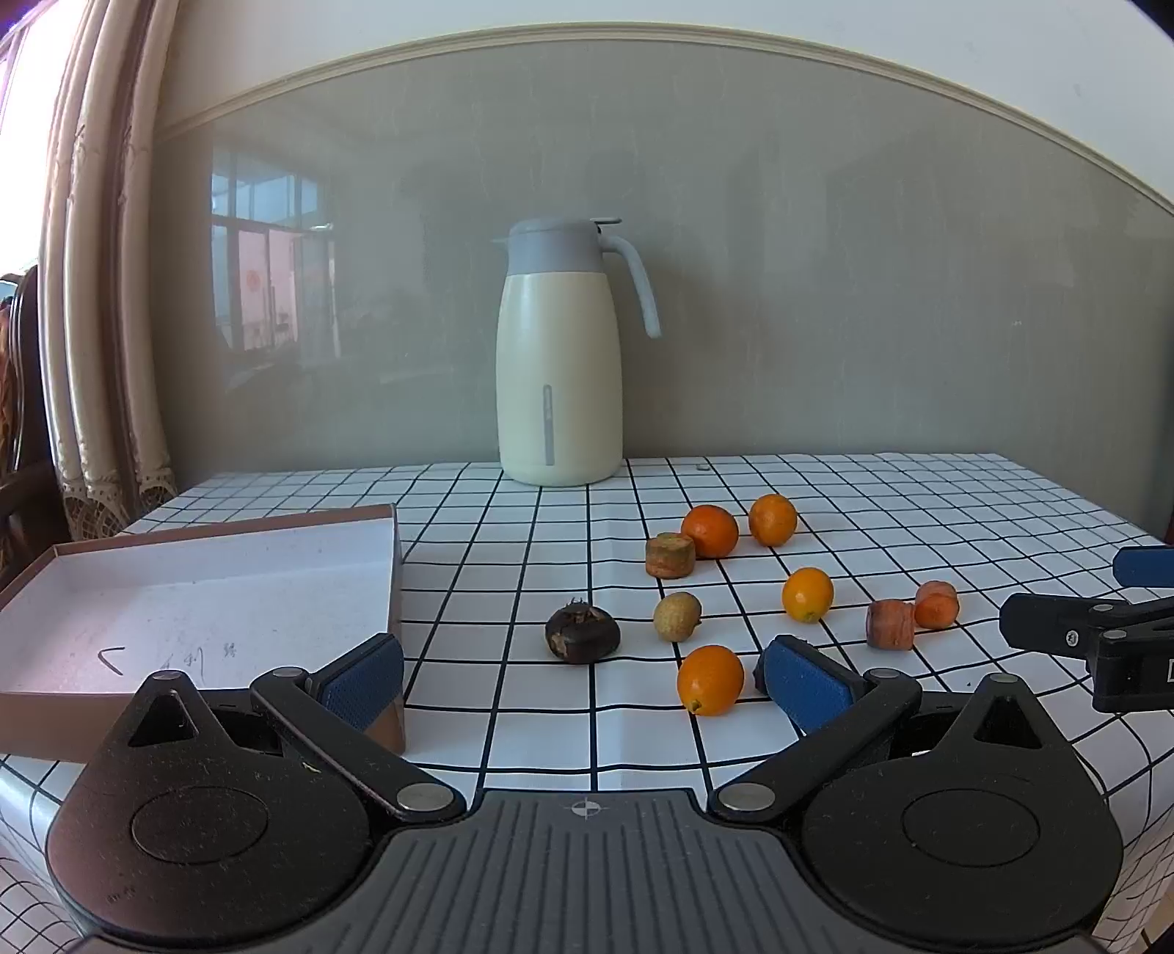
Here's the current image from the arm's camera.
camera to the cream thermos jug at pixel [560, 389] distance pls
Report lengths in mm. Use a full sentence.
From the viewpoint of this photo, the cream thermos jug at pixel [560, 389] is 522 mm away.

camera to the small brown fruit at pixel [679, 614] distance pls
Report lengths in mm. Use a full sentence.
From the viewpoint of this photo, the small brown fruit at pixel [679, 614] is 293 mm away.

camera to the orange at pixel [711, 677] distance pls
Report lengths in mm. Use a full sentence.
From the viewpoint of this photo, the orange at pixel [711, 677] is 235 mm away.

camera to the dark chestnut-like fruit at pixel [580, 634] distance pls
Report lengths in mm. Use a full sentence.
From the viewpoint of this photo, the dark chestnut-like fruit at pixel [580, 634] is 282 mm away.

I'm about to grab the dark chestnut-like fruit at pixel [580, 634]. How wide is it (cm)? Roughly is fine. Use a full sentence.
For the dark chestnut-like fruit at pixel [580, 634], the width is 4 cm.

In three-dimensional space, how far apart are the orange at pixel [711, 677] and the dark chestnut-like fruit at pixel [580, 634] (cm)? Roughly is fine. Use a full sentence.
The vector from the orange at pixel [711, 677] to the dark chestnut-like fruit at pixel [580, 634] has a length of 8 cm.

